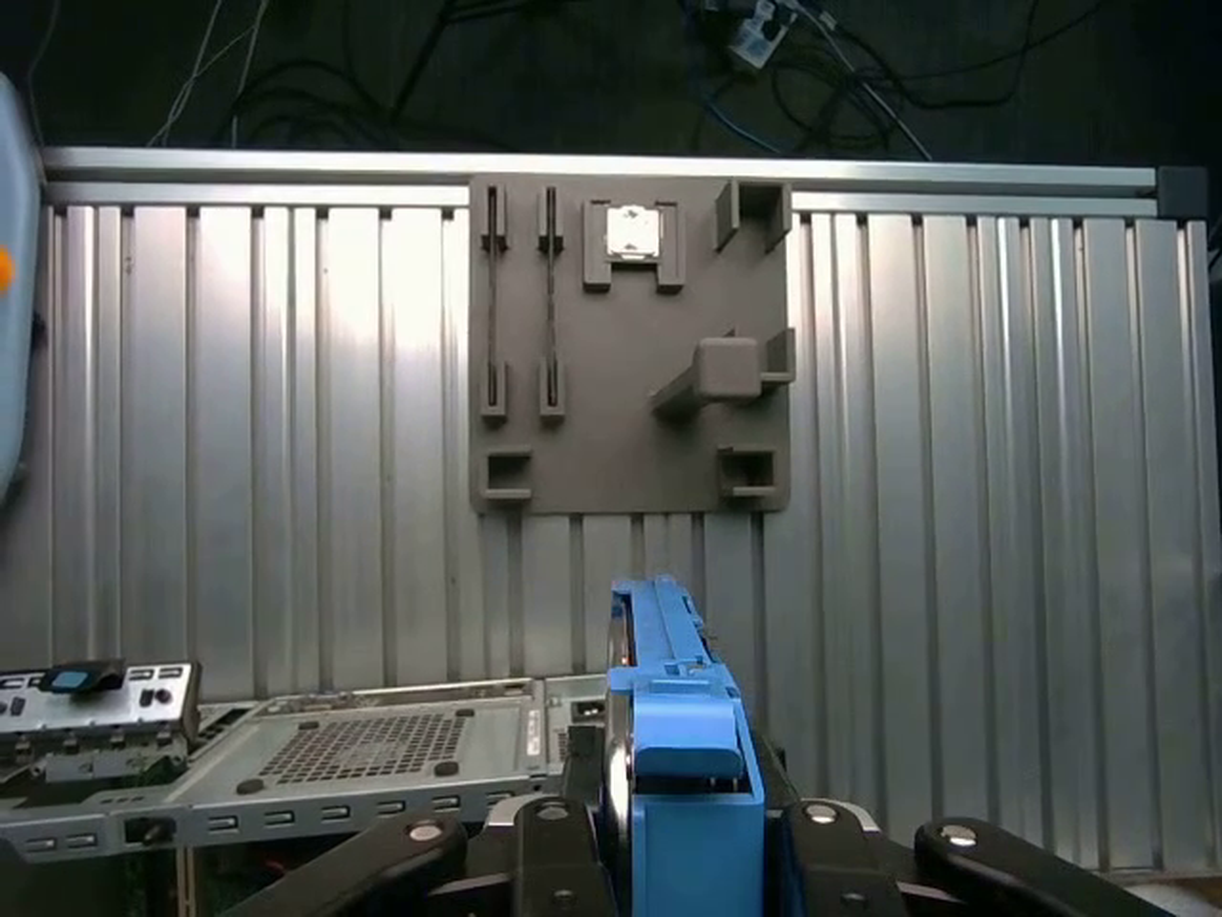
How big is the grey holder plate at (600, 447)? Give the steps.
True span: about 21.2 cm
Edge pixels: (632, 180), (632, 511)
Apparent span = 511 - 180 = 331 px
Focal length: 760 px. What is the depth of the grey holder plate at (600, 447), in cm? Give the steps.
Depth = focal length * true span / apparent span = 760 * 21.2 / 331 = 48.7 cm
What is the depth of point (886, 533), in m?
0.50
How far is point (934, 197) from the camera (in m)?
0.52
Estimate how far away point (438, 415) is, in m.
0.48
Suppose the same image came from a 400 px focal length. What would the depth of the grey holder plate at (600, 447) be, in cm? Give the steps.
Depth = focal length * true span / apparent span = 400 * 21.2 / 331 = 25.6 cm
